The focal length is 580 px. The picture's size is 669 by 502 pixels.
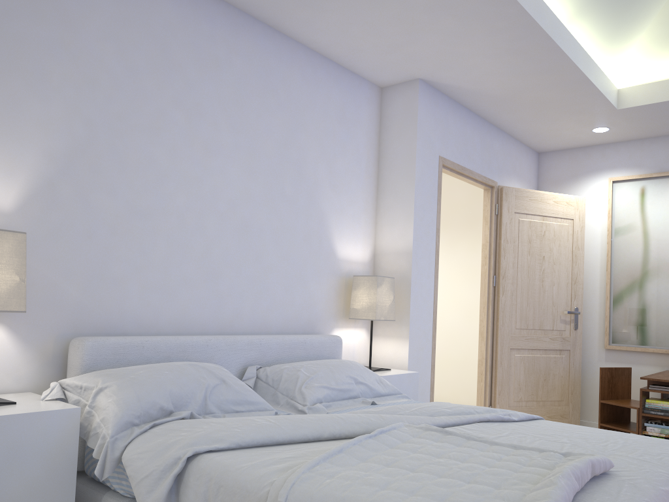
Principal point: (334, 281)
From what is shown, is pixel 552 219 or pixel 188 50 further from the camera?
pixel 552 219

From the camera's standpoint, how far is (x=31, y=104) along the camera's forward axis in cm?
222

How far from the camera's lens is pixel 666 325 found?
462 centimetres

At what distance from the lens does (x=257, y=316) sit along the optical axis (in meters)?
3.12

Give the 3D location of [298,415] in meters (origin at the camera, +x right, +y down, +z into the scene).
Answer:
(-0.13, 0.49, 2.12)

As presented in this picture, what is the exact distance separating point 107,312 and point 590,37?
133 inches

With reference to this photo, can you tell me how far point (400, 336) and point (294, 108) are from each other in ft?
5.13

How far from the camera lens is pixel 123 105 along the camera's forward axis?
251cm

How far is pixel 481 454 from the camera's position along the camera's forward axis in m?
1.75

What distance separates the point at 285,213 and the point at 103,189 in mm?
1083

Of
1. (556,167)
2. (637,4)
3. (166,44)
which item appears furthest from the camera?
(556,167)

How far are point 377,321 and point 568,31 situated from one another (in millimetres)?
2094

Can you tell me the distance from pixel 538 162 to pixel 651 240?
1226 mm

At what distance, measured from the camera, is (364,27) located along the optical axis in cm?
314

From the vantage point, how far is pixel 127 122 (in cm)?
252

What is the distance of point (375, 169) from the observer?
393 cm

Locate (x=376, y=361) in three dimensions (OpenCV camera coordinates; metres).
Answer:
(0.28, 0.53, 3.87)

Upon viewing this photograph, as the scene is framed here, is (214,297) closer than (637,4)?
Yes

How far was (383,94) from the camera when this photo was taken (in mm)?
3971

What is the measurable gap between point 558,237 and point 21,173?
13.3ft

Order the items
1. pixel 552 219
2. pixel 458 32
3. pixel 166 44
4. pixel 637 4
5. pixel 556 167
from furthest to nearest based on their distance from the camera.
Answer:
1. pixel 556 167
2. pixel 552 219
3. pixel 637 4
4. pixel 458 32
5. pixel 166 44

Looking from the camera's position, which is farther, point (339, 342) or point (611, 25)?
point (611, 25)

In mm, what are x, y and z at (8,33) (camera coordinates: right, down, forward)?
(-1214, -928, 2157)
